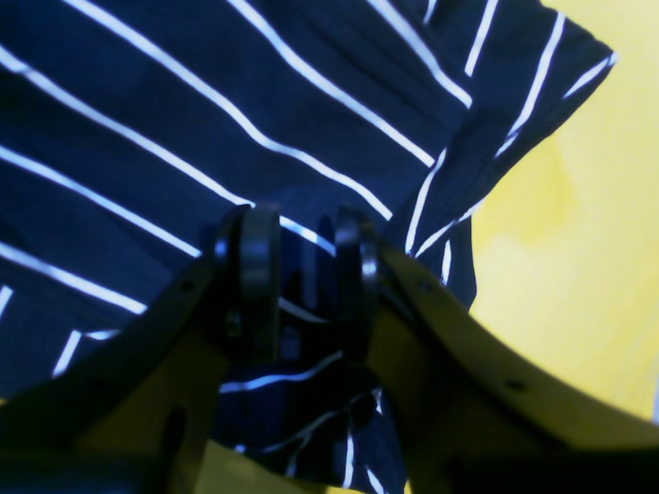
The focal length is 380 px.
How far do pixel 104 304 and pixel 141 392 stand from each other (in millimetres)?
87

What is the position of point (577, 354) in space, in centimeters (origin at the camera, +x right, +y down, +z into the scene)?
(16.1, 7.0, 25.6)

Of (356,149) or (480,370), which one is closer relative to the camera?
(480,370)

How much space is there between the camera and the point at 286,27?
137mm

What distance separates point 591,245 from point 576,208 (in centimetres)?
2.8

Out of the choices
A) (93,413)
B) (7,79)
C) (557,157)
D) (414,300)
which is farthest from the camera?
(557,157)

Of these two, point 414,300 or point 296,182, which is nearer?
point 414,300

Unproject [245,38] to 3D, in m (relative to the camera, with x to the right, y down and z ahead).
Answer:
(-0.031, -0.075, 0.133)

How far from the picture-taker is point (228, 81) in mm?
134

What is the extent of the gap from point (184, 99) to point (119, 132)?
2.5 centimetres

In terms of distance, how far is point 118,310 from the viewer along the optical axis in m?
0.128

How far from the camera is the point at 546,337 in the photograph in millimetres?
243

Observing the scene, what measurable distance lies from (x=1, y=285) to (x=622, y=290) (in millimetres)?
340

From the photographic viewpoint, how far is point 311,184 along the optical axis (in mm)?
147

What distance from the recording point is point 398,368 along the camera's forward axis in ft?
0.279

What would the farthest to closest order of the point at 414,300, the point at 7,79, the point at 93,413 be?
the point at 7,79
the point at 414,300
the point at 93,413

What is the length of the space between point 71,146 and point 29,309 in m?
0.058

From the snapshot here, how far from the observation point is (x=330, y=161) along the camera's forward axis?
14.9 cm

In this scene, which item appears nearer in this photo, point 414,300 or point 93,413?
point 93,413

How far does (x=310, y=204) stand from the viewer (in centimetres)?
14.5

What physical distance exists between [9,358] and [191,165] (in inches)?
3.61

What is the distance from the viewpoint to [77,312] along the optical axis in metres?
0.126

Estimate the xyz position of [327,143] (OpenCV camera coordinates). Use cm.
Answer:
(-0.1, -4.1, 14.9)
